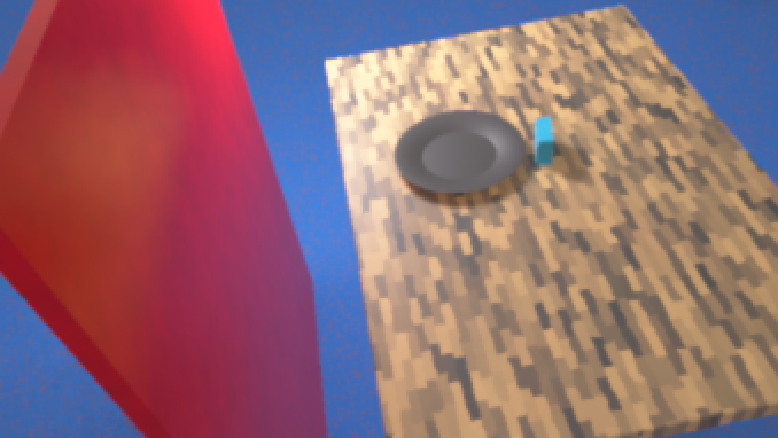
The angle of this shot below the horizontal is 44 deg.
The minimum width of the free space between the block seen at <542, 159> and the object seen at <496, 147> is 1.7 cm.
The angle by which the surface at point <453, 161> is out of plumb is 90 deg.
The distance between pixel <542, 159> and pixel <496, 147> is 8.5 cm.
